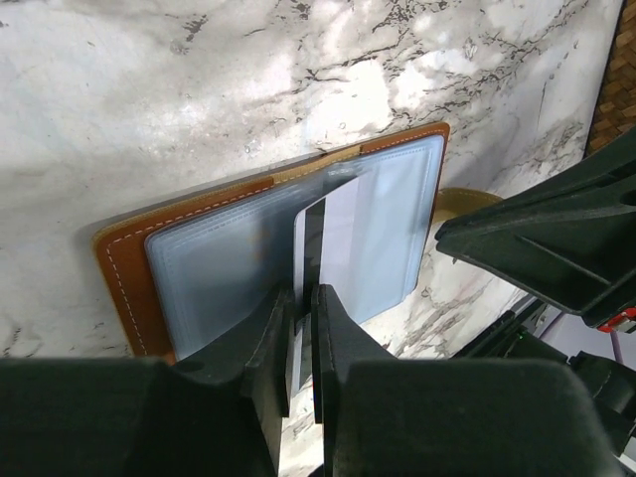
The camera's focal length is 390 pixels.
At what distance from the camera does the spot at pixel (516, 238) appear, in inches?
7
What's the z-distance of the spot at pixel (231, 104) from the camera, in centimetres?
11
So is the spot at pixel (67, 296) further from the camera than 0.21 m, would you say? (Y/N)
N
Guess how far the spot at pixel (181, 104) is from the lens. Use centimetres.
10
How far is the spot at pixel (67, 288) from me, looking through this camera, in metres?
0.11
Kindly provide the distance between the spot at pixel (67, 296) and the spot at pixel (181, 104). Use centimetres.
6
